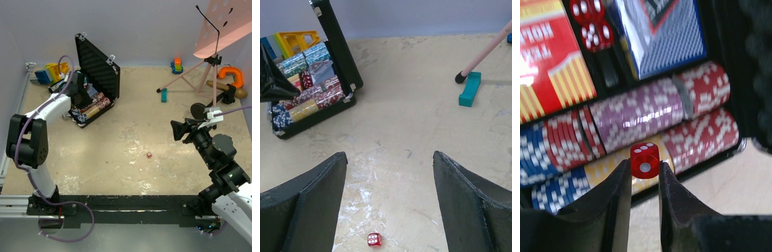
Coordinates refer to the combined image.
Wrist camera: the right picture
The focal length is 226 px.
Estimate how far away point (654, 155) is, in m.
0.142
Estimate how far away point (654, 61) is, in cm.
17.6
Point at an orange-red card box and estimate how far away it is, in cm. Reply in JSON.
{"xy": [520, 57], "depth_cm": 14.5}
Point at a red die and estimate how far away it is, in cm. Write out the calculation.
Pixel: (644, 160)
Endpoints: (645, 142), (645, 179)
Span in pixels = 179 − 142 = 37 px
Real span ≈ 2.3 cm
Distance = focal length × real span ÷ span in pixels = 226 × 2.3 ÷ 37 = 14.0 cm
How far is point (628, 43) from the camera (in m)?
0.166
